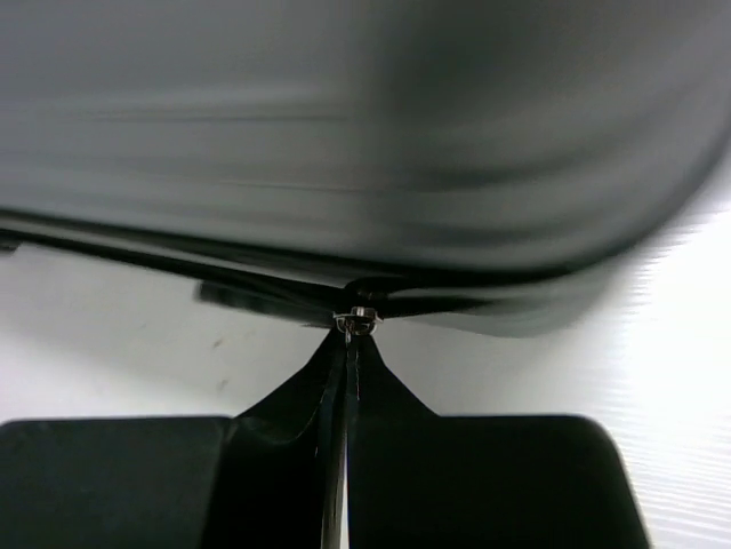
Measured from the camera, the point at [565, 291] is 21.5 cm away.
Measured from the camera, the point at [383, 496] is 3.0 cm away.
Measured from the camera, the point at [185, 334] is 30.3 cm away.
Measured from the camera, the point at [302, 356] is 26.4 cm away.
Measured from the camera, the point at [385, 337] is 24.7 cm away.
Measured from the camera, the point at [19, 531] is 2.9 cm away.
